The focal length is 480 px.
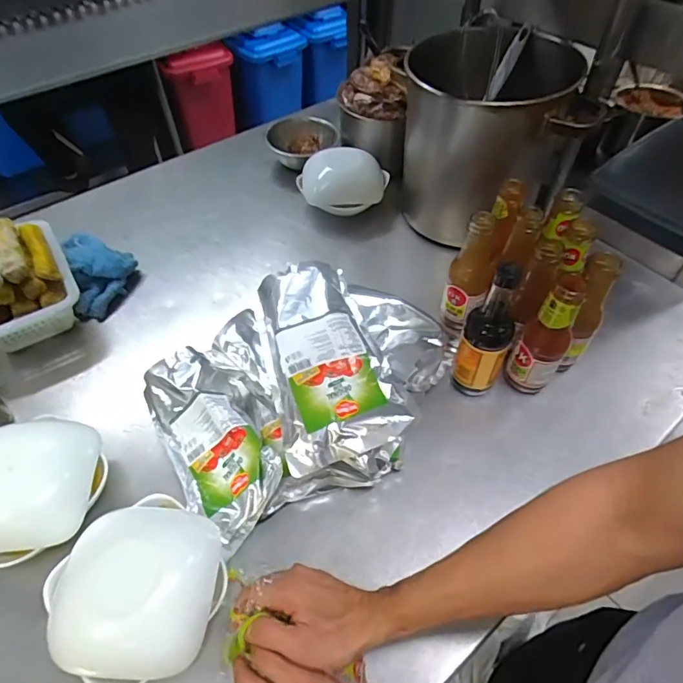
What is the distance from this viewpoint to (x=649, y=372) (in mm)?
687

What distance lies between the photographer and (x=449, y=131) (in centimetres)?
70.8

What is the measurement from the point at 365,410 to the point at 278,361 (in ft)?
0.387

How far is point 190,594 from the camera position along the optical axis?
1.496 ft

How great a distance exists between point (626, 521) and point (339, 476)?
0.978 feet

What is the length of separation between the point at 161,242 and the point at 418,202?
0.474m

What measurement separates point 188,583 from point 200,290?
460 mm

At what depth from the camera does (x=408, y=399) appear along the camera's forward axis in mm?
538

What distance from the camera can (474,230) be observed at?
605 mm

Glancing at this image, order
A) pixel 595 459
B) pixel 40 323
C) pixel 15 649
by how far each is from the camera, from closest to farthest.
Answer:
pixel 15 649
pixel 595 459
pixel 40 323

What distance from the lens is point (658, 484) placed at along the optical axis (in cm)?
32.9

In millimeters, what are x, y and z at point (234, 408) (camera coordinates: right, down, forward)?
(-132, 83, 591)

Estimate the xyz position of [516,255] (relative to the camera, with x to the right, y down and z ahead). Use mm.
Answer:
(234, -115, 639)

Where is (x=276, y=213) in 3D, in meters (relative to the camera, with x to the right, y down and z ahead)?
(-0.124, -0.245, 0.912)

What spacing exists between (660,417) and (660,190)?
417 millimetres

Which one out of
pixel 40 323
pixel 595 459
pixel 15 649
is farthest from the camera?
pixel 40 323

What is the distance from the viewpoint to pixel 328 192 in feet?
2.822

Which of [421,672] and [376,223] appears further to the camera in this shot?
[376,223]

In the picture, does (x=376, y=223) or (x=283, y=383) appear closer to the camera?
(x=283, y=383)

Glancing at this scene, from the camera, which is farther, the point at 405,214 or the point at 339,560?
the point at 405,214

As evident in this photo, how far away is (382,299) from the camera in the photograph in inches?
25.57

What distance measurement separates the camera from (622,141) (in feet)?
3.632

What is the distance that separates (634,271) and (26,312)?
37.97 inches
